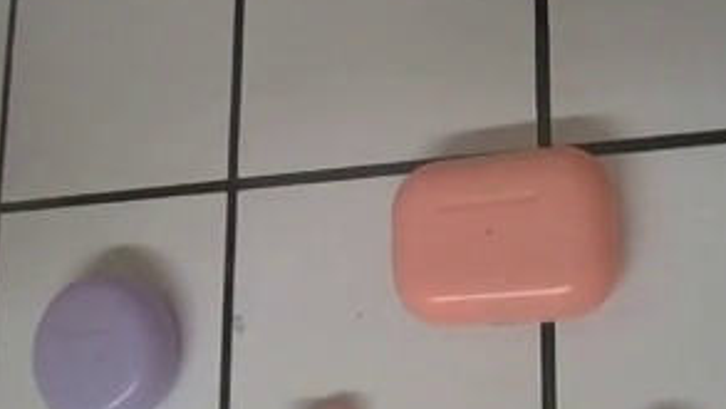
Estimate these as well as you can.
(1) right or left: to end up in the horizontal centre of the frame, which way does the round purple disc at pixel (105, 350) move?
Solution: Right.
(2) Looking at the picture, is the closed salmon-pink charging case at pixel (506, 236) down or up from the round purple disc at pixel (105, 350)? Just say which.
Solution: Up.
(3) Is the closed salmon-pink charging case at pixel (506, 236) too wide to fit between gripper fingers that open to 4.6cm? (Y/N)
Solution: Y.
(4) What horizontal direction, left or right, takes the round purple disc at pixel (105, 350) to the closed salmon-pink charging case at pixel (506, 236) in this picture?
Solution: Right.
